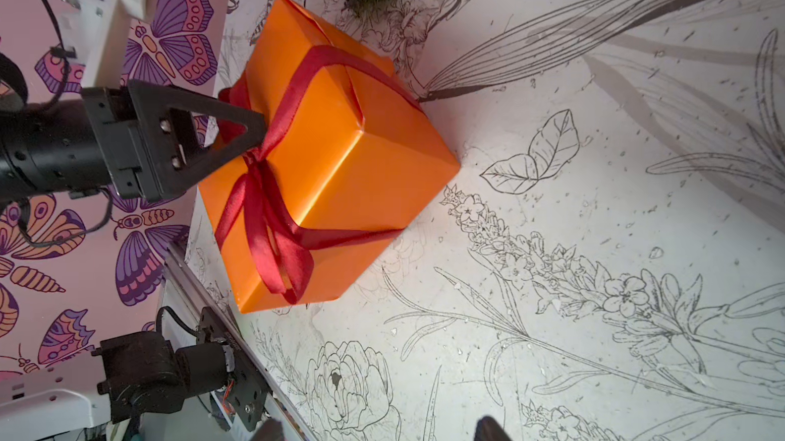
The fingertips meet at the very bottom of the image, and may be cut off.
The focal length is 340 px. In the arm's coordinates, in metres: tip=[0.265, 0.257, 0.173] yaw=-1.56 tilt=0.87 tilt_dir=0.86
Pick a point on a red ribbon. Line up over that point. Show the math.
Red ribbon: pixel (282, 254)
Spot straight below the gripper: (550, 345)
Gap right in the picture ≈ -0.134 m
Gap up in the picture ≈ 0.052 m
Picture right, in the arm's axes = (cos(yaw), sin(yaw)) = (cos(-1.56), sin(-1.56)) = (0.011, -1.000)
Picture up, in the arm's axes = (-sin(yaw), cos(yaw)) = (1.000, 0.011)
Move = gap right · picture right + gap up · picture up = -0.134 · (0.011, -1.000) + 0.052 · (1.000, 0.011) = (0.051, 0.135) m
Target = tip + move = (0.265, 0.257) + (0.051, 0.135) = (0.316, 0.392) m
Length of the move = √(0.051² + 0.135²) = 0.144 m
Lined up before moving (within 0.02 m)? 0.144 ≥ 0.02, so no
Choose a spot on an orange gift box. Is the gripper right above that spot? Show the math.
Orange gift box: pixel (362, 162)
Spot straight below the gripper: (550, 345)
Gap right in the picture ≈ -0.076 m
Gap up in the picture ≈ 0.104 m
Picture right, in the arm's axes = (cos(yaw), sin(yaw)) = (cos(-1.56), sin(-1.56)) = (0.011, -1.000)
Picture up, in the arm's axes = (-sin(yaw), cos(yaw)) = (1.000, 0.011)
Move = gap right · picture right + gap up · picture up = -0.076 · (0.011, -1.000) + 0.104 · (1.000, 0.011) = (0.103, 0.077) m
Target = tip + move = (0.265, 0.257) + (0.103, 0.077) = (0.368, 0.334) m
Length of the move = √(0.103² + 0.077²) = 0.129 m
Lined up (within 0.02 m)? 0.129 ≥ 0.02, so no
